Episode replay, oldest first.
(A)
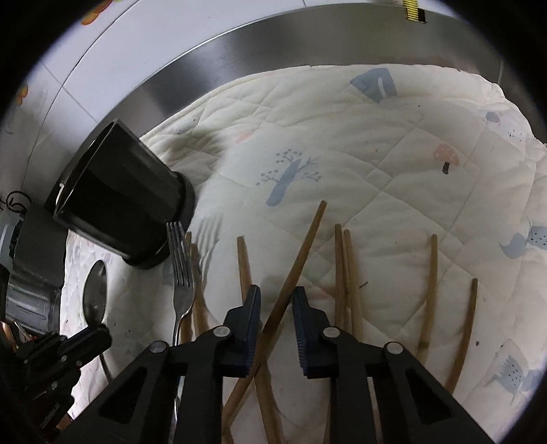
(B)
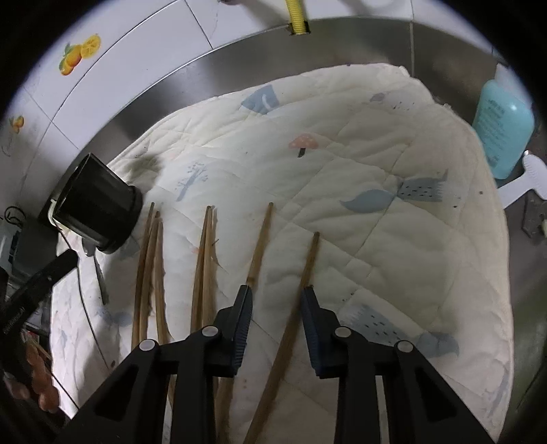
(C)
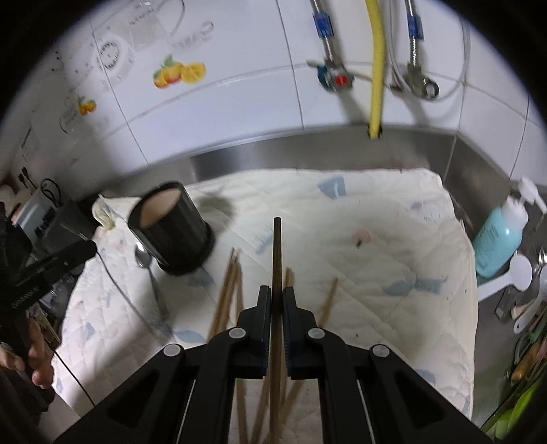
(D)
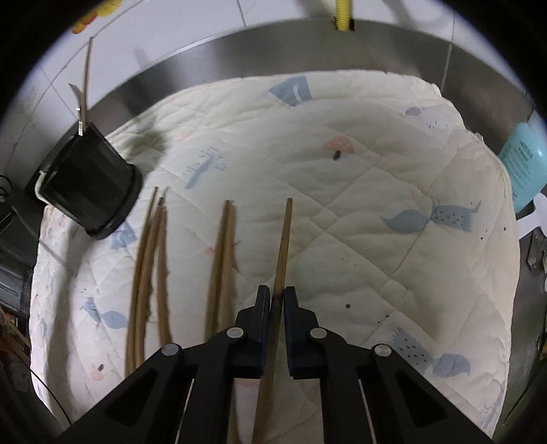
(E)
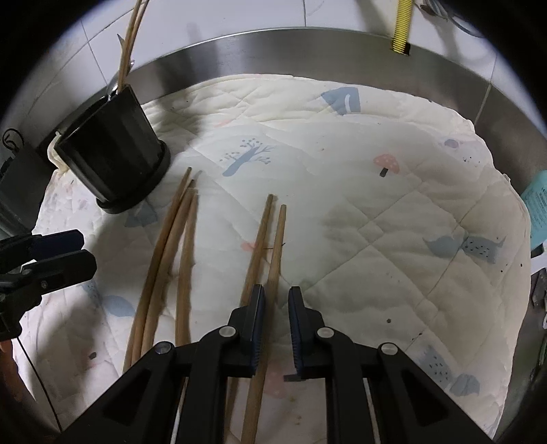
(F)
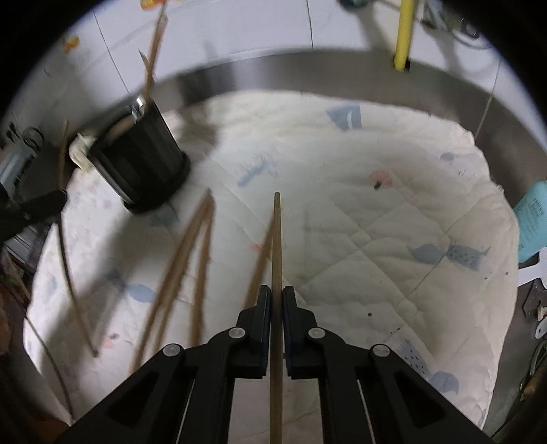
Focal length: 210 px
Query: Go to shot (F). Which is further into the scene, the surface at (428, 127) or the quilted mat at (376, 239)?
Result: surface at (428, 127)
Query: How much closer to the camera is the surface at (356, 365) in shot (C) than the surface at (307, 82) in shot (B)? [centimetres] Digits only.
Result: 15
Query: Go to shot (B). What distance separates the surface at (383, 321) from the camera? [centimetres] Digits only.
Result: 11
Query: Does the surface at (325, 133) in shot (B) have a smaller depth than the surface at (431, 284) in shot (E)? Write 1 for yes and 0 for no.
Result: 0
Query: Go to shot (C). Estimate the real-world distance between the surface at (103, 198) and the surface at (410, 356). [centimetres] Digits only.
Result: 69
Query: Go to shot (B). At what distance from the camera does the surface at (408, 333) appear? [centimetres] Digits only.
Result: 10
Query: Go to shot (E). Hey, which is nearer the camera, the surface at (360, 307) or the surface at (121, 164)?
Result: surface at (360, 307)
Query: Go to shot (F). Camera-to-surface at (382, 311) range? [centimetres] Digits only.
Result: 14
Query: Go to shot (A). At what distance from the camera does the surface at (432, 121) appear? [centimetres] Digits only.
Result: 13
